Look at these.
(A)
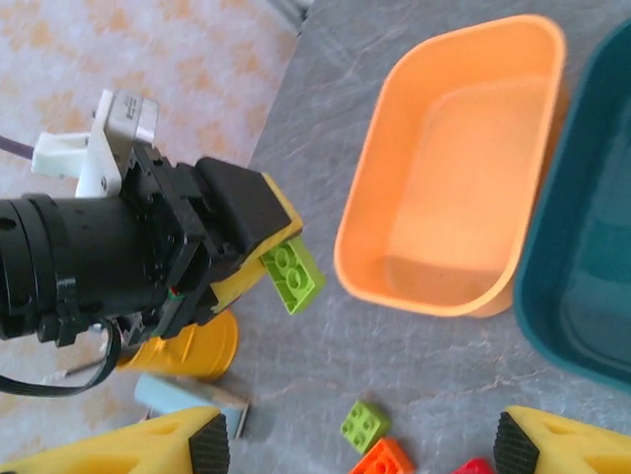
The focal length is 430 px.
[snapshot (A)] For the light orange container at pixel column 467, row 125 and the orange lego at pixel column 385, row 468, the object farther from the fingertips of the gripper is the light orange container.
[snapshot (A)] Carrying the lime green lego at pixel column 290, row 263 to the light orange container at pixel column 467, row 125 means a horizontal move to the right in the frame.
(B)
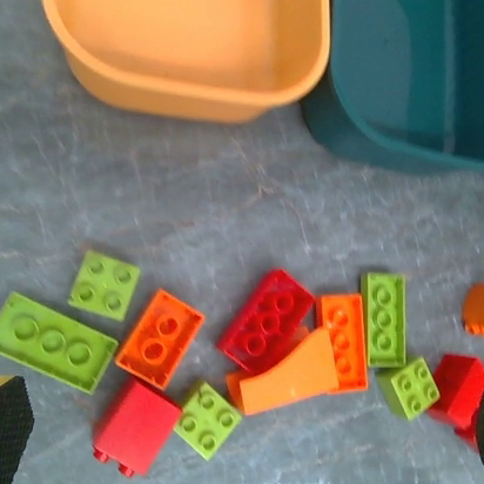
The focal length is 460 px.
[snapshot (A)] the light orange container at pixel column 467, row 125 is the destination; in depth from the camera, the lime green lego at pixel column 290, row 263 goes farther
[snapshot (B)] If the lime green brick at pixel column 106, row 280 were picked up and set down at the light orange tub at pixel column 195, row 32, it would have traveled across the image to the right.
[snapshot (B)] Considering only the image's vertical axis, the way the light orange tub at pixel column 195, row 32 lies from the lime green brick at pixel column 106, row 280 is up.
